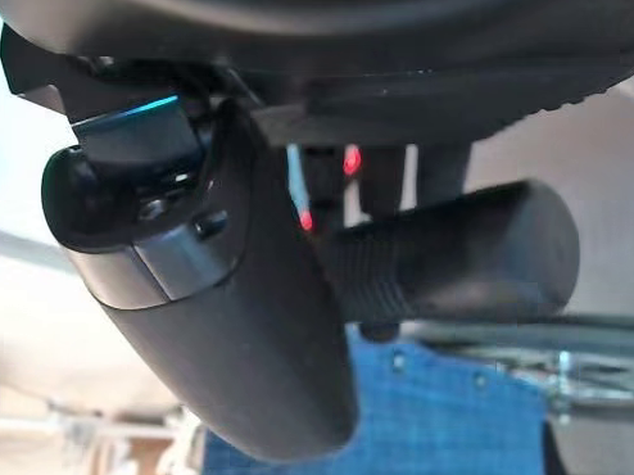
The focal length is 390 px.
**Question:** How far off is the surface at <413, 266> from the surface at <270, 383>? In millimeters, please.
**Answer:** That's roughly 39 mm.

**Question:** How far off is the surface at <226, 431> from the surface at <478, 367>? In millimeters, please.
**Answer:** That's roughly 311 mm.

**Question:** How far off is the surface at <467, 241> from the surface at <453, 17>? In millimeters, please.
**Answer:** That's roughly 45 mm.

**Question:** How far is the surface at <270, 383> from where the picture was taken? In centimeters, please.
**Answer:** Roughly 7.1 cm from the viewpoint.

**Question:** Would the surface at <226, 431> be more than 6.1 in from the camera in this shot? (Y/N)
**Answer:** N

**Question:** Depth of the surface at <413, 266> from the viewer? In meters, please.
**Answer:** Looks like 0.084 m.

